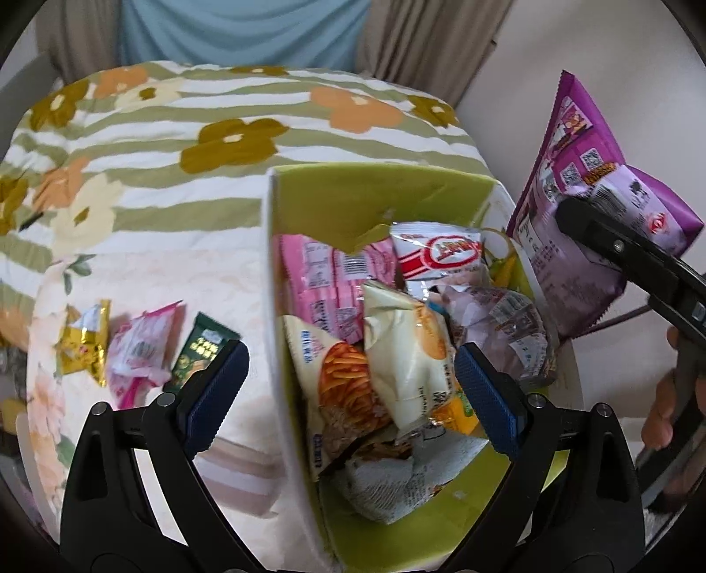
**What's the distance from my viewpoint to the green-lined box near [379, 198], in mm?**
256 millimeters

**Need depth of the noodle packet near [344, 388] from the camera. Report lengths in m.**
0.180 meters

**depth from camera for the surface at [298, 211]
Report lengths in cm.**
23.0 centimeters

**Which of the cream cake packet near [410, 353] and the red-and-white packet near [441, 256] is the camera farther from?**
the red-and-white packet

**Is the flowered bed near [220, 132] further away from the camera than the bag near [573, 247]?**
yep

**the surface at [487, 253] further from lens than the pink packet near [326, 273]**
yep

